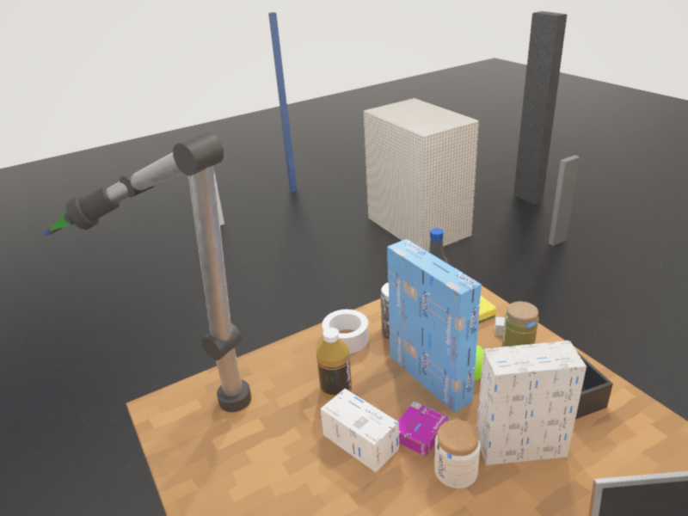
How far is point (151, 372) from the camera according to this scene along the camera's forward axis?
239.8 centimetres

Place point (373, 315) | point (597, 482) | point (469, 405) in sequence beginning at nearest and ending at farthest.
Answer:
point (597, 482)
point (469, 405)
point (373, 315)

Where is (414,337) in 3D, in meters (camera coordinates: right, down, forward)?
(0.145, 0.162, 1.158)

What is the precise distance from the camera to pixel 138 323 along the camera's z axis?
106.28 inches

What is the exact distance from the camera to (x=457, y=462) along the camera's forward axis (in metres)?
0.940

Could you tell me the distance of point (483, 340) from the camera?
4.293 ft

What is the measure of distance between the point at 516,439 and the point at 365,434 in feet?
0.858

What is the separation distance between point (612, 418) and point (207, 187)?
865 millimetres

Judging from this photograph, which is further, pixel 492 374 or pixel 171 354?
pixel 171 354

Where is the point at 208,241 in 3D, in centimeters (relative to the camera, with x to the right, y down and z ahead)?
(-22.6, -2.8, 94.8)

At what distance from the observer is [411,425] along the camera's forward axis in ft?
3.506

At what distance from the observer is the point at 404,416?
108.8 centimetres

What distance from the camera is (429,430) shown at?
1.055 metres

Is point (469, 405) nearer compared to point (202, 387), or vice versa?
point (469, 405)

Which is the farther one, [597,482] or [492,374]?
[492,374]

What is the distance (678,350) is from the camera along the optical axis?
2.315 meters

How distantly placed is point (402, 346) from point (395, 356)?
0.053m

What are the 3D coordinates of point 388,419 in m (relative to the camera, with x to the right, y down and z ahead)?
(0.080, 0.292, 1.029)

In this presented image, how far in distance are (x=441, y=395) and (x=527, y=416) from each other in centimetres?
21.7

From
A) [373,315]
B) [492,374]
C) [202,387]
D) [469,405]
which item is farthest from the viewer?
[373,315]

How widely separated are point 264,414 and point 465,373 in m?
0.412

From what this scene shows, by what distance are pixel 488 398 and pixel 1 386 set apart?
222.6 cm

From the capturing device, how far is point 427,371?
3.806ft
